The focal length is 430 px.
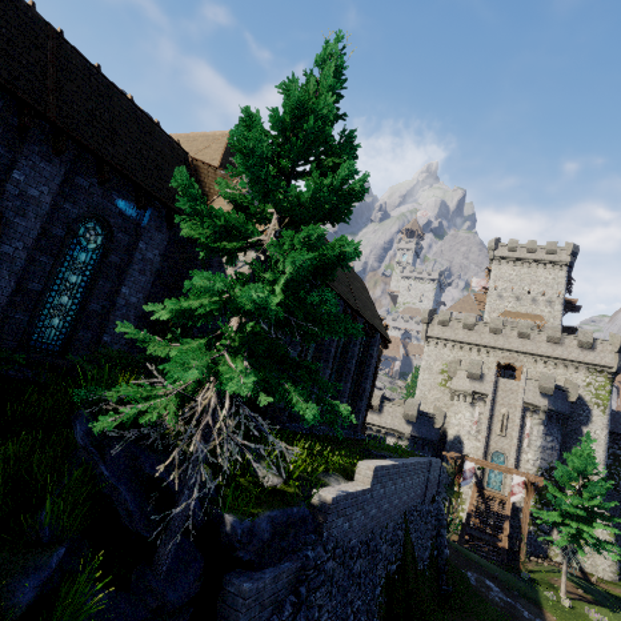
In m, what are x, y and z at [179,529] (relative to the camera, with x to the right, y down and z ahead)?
(-2.02, 3.36, 6.78)

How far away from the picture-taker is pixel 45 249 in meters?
10.8

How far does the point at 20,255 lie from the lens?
10116 mm

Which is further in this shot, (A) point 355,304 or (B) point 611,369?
(B) point 611,369

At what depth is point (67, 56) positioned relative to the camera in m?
11.5

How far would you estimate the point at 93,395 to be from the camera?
6.21 metres

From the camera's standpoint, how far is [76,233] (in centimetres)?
1132

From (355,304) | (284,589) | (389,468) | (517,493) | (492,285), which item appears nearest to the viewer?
(284,589)

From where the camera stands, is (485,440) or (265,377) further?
(485,440)

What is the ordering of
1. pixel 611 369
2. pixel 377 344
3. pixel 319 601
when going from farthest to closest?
pixel 611 369 > pixel 377 344 > pixel 319 601

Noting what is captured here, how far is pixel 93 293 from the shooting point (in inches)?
475

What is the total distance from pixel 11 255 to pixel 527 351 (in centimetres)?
5042

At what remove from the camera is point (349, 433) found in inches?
900

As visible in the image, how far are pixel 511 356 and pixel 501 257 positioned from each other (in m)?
19.9

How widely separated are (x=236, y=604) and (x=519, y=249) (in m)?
65.5

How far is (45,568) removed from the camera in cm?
524

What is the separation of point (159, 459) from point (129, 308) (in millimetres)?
7178

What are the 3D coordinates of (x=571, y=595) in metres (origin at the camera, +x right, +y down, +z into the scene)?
(18.63, 20.24, 31.44)

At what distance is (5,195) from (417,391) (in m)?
49.3

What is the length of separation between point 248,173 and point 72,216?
6.99 m

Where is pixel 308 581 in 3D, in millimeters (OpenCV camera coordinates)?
(-35, 5508, 9003)

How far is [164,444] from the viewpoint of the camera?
23.8ft

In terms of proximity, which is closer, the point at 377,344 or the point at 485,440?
the point at 377,344
